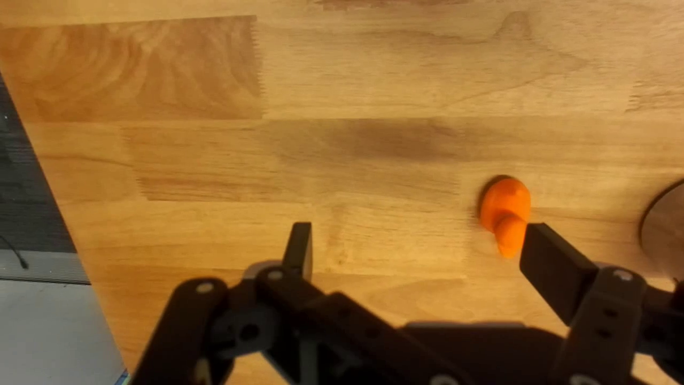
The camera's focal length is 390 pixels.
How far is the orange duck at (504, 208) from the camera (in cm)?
30.3
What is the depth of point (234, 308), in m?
0.109
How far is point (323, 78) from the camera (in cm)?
29.8
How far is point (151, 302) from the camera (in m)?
0.430
